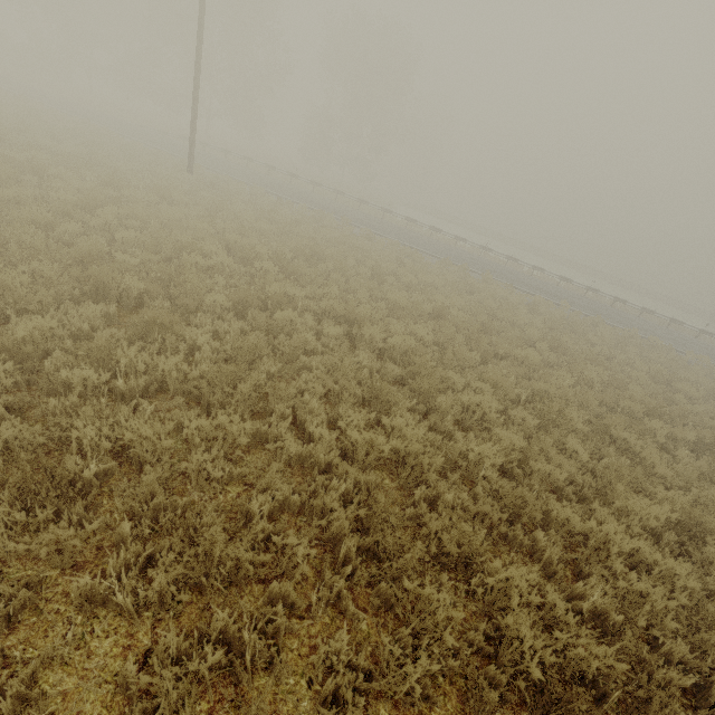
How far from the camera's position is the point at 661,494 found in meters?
5.73

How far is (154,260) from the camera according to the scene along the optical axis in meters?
7.79

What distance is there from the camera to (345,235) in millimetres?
15312

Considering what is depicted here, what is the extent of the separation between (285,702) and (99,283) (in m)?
6.40

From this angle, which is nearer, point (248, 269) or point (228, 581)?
point (228, 581)

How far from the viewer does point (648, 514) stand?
17.1ft

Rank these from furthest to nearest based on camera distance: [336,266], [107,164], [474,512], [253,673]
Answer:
[107,164] → [336,266] → [474,512] → [253,673]

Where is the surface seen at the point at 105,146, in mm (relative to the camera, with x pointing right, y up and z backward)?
(-11969, 10005, -16984)

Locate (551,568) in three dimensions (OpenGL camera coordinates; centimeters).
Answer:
(233, -253, -430)

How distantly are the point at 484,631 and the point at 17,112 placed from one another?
26297mm

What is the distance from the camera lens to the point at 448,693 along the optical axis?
302 centimetres

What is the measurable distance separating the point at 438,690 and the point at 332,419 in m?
3.17

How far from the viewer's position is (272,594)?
312 centimetres

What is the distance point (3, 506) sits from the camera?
9.09 feet

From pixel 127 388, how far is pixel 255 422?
1619mm

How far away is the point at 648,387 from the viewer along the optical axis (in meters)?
11.4

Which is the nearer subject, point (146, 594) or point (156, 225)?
point (146, 594)

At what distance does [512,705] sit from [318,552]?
2.09 meters

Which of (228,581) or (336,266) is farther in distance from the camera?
(336,266)

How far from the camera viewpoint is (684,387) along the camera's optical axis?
11633mm

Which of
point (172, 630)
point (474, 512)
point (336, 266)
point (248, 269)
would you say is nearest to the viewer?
point (172, 630)
